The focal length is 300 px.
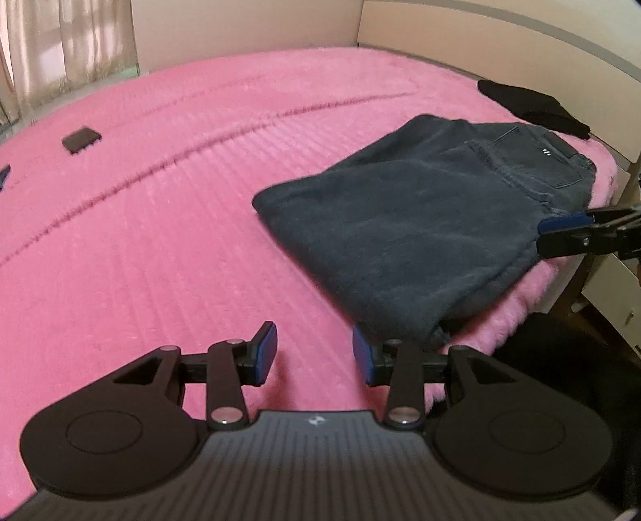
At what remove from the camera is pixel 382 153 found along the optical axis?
34.2cm

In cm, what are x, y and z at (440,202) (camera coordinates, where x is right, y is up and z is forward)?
(11.5, 5.6, 27.7)

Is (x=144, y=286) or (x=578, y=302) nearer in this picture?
(x=144, y=286)

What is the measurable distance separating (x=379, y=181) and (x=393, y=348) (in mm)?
220

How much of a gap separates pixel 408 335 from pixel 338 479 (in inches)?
5.13

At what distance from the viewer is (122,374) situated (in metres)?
0.075

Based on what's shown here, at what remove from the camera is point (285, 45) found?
1337 mm

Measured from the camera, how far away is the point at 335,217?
0.259 metres

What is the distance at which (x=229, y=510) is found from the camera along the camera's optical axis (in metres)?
0.037

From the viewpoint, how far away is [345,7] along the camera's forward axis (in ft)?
4.289

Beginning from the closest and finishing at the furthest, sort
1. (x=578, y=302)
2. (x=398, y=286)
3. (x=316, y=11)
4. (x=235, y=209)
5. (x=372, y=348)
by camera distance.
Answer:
(x=372, y=348)
(x=398, y=286)
(x=235, y=209)
(x=578, y=302)
(x=316, y=11)

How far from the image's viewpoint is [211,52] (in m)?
1.168

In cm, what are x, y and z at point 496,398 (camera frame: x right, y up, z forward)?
(4.3, -3.4, 6.2)

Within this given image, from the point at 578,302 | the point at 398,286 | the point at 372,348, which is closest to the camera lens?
the point at 372,348

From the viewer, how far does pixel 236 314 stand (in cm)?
22.0

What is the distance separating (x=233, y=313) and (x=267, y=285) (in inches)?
1.43

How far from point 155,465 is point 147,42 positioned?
1.556 metres

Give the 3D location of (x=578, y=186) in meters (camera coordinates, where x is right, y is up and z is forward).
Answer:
(0.394, 0.111, 0.339)

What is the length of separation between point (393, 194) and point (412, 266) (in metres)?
0.096

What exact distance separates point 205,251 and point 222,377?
0.689 feet

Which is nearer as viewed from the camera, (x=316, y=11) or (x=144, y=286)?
(x=144, y=286)

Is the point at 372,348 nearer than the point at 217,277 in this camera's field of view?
Yes

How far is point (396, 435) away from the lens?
0.056 meters
